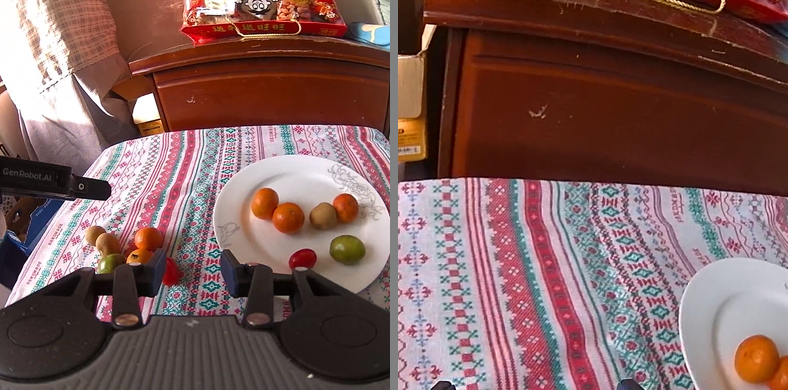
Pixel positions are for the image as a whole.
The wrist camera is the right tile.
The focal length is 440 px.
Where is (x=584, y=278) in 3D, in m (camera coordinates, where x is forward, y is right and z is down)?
(0.311, -0.006, 0.060)

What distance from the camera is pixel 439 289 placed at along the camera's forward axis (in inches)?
10.62

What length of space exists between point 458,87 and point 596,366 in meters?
0.231

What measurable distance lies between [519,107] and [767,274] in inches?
9.95

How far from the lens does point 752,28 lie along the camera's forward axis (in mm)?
505

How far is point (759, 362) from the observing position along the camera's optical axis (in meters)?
0.259

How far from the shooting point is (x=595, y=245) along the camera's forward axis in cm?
34.3

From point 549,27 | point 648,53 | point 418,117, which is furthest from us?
point 418,117

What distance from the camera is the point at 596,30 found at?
305 mm

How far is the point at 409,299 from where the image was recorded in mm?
256

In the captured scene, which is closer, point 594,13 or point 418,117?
point 594,13

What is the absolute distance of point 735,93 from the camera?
384mm

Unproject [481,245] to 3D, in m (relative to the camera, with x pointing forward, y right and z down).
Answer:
(0.310, -0.080, 0.036)

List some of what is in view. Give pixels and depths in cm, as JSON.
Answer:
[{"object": "dark wooden cabinet", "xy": [643, 112], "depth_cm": 37.6}]

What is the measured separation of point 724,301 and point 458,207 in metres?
0.218

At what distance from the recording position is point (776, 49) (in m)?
0.420

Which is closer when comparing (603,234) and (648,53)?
(648,53)

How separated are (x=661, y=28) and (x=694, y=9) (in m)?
0.182
